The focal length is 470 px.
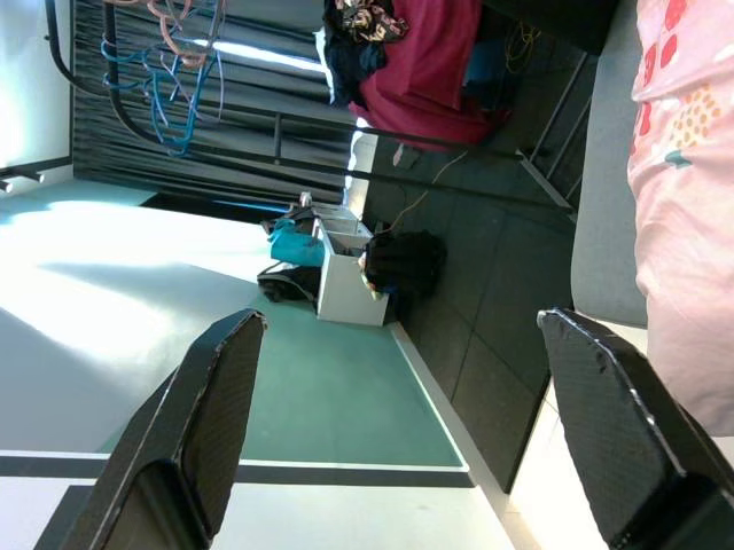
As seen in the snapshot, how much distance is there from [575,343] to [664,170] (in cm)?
47.7

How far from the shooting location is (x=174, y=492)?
0.220 ft

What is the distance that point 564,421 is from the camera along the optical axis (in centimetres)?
10.5

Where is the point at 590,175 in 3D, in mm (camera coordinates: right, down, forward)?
(372, -168, 798)

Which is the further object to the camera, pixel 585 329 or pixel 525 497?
pixel 525 497

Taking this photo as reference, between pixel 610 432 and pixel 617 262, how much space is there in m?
0.724

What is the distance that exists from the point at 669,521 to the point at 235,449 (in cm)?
7.2

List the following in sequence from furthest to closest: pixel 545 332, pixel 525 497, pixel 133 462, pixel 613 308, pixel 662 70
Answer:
pixel 525 497
pixel 613 308
pixel 662 70
pixel 545 332
pixel 133 462

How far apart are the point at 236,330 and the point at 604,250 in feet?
2.534

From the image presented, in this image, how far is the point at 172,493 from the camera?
6.7cm

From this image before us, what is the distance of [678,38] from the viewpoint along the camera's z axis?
1.553 feet

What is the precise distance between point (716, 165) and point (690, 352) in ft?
0.598

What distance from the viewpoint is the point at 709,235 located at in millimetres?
429

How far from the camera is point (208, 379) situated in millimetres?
77

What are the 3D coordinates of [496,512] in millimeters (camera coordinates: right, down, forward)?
(378, 722, 1422)

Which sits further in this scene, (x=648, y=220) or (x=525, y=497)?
(x=525, y=497)

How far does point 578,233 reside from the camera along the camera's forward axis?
2.661 ft

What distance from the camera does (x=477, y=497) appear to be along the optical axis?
4.815 feet

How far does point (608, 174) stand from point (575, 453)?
0.763m

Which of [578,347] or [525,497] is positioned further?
[525,497]

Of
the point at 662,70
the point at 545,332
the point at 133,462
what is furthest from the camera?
the point at 662,70

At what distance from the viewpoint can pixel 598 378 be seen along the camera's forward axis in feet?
0.281

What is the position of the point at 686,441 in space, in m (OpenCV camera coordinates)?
(0.046, 0.024, 0.068)
